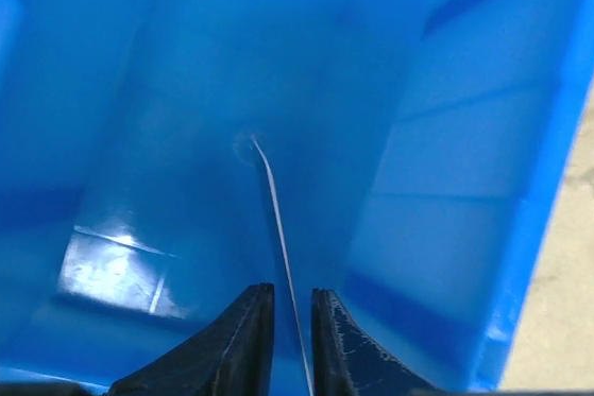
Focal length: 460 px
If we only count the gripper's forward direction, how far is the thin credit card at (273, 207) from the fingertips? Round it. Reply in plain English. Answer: For the fingertips to be even with the thin credit card at (273, 207), the arm must advance 0.07 m.
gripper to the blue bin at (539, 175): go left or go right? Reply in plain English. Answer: Relative to my fingers, the blue bin at (539, 175) is on my right.
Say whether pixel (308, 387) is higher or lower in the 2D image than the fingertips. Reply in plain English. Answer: In the 2D image, pixel (308, 387) appears lower than the fingertips.
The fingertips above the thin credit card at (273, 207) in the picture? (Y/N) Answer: N.
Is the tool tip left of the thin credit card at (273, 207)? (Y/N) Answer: N
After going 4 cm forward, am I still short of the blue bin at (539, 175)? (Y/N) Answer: N
